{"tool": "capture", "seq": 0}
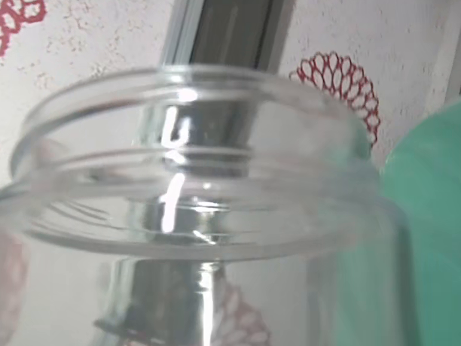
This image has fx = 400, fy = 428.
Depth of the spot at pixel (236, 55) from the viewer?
Depth: 464 mm.
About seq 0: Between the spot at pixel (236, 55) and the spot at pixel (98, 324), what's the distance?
approx 421 mm
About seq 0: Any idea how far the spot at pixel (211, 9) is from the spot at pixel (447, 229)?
About 343 mm.
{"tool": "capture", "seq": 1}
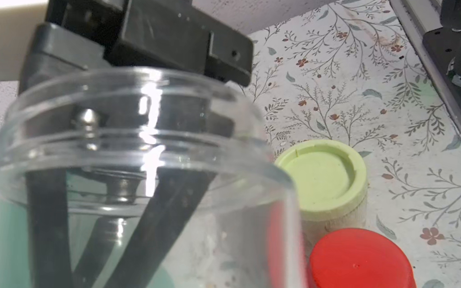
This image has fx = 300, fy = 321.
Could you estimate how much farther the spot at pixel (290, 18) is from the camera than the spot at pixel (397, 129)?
Looks like 234 mm.
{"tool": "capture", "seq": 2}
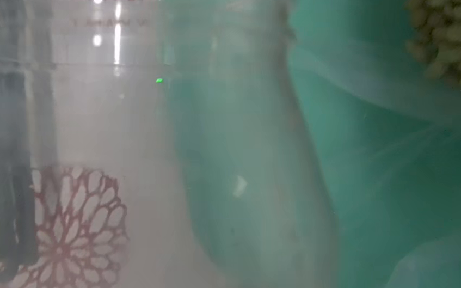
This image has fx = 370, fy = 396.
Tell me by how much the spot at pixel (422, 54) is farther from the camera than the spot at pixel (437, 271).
My estimate is 104 mm.
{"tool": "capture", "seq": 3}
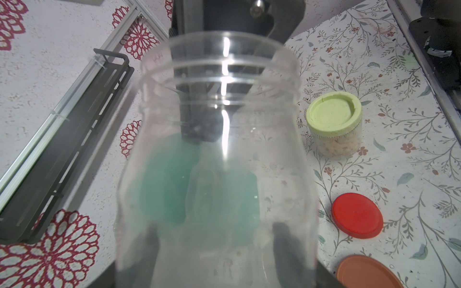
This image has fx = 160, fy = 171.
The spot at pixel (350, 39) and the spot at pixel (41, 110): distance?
They're about 875 mm apart.
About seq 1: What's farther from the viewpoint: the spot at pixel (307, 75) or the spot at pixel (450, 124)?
Looks like the spot at pixel (307, 75).
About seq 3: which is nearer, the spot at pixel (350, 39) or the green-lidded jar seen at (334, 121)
Going with the green-lidded jar seen at (334, 121).
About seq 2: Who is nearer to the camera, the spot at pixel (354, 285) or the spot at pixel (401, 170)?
Looks like the spot at pixel (354, 285).
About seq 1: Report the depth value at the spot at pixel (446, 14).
Maybe 456 mm.
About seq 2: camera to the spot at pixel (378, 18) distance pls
303 mm or so.
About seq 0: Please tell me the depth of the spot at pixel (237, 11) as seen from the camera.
About 476 mm from the camera.
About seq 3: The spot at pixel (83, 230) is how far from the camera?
The depth is 439 mm.
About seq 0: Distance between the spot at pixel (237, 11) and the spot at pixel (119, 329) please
The distance is about 452 mm.
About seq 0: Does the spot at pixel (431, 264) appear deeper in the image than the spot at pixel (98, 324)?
yes
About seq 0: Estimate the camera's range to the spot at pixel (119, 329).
Looks like 70 mm.
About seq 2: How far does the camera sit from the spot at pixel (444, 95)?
Close to 305 mm.
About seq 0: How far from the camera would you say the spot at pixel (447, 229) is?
It's roughly 313 mm from the lens.
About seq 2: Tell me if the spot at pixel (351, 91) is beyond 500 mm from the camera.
no
